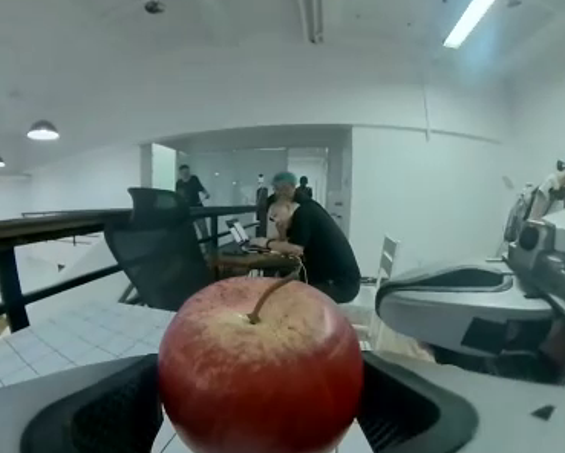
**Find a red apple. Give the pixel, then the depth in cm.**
(261, 377), 5 centimetres

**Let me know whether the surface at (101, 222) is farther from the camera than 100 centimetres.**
No.

